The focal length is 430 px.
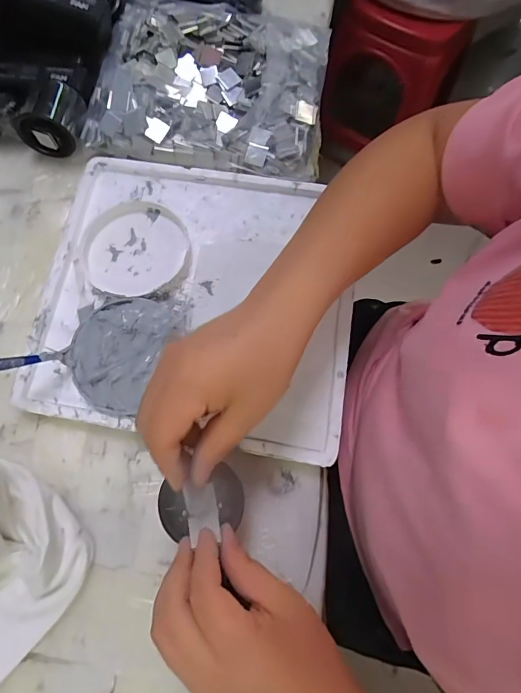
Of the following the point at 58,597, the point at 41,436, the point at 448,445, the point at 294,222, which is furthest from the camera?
the point at 294,222

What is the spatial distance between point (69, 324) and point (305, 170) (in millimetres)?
278

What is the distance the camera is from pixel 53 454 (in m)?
0.358

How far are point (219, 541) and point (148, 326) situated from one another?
0.569 feet

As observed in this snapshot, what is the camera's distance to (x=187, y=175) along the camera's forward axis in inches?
16.05

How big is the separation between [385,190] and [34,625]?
403mm

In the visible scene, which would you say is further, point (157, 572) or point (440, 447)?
point (157, 572)

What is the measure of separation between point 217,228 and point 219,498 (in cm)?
23.7

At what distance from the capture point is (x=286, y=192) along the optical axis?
41.0 centimetres

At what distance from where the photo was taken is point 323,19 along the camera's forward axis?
1.518 ft

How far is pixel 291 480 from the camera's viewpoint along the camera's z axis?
0.362 meters

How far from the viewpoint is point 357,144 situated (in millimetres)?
1115

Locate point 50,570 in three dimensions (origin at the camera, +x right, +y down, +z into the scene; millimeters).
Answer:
(-148, 156, 309)

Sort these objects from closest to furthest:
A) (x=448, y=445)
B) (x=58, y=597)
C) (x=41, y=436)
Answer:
(x=448, y=445), (x=58, y=597), (x=41, y=436)

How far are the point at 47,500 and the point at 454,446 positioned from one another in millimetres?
290

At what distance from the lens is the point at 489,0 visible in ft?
2.714

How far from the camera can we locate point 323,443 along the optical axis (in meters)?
0.349

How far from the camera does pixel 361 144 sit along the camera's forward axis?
1108 millimetres

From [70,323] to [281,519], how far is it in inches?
9.60

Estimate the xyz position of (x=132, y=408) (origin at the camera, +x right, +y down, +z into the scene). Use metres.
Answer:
(-0.105, 0.049, 0.350)

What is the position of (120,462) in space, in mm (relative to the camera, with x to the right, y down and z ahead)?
(-117, 95, 363)

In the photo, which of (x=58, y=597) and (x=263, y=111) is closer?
(x=58, y=597)

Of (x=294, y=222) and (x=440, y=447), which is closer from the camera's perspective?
(x=440, y=447)
